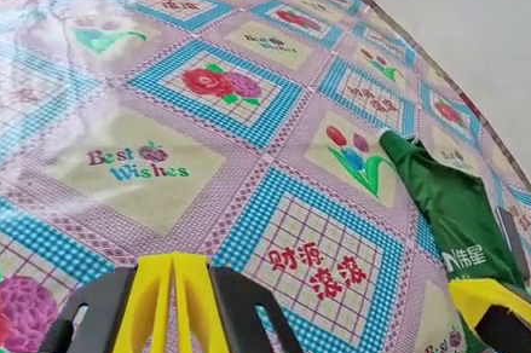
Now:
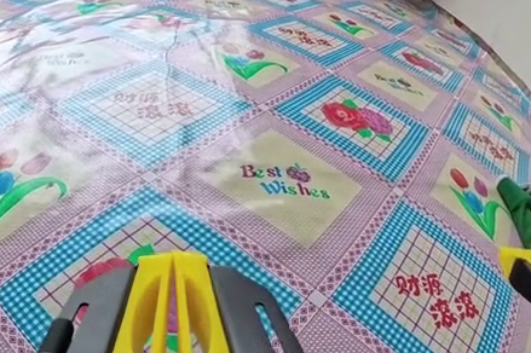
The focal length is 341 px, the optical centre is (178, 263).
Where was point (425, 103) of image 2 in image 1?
[298, 61]
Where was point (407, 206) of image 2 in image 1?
[278, 172]
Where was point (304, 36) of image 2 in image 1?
[168, 1]
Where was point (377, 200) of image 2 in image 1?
[244, 170]
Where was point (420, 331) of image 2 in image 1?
[301, 307]
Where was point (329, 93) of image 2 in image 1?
[191, 59]
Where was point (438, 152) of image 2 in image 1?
[312, 111]
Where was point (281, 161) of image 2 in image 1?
[133, 141]
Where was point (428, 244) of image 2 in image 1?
[304, 211]
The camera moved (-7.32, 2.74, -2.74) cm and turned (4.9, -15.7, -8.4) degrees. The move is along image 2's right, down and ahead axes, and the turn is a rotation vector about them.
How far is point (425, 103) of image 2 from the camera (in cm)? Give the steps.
Match in image 1: (298, 61)
Lens distortion: too large to triangulate
Depth ≈ 66.4 cm
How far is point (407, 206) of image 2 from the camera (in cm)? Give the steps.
Match in image 1: (278, 172)
Lens distortion: too large to triangulate
Depth ≈ 48.7 cm
